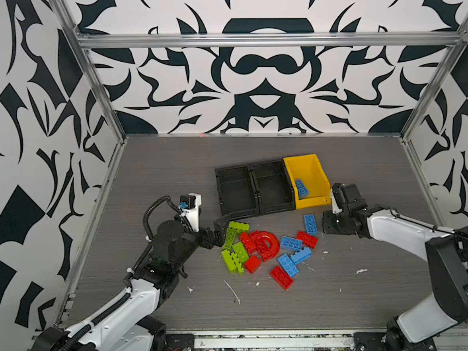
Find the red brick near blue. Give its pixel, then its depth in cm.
(307, 239), 93.6 cm
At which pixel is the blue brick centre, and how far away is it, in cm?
(286, 242), 93.0 cm
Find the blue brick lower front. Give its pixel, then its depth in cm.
(285, 261), 89.2 cm
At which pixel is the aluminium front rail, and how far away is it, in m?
(458, 349), 0.772 m
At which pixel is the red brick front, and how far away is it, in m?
(277, 273), 0.870 m
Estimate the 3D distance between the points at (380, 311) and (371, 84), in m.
0.766
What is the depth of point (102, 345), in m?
0.448
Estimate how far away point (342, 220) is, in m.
0.800
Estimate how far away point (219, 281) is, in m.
0.870
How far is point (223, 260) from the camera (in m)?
0.896
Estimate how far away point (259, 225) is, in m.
0.984
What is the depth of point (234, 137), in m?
1.248
